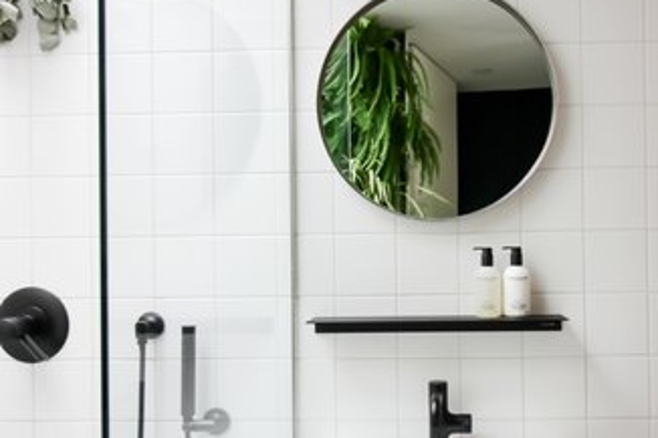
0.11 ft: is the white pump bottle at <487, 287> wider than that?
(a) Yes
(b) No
a
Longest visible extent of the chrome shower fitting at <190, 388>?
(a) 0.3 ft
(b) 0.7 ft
b
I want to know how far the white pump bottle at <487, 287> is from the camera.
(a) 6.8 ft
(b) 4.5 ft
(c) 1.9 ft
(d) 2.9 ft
a
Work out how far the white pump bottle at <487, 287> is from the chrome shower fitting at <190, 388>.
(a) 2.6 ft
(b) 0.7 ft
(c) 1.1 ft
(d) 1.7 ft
a
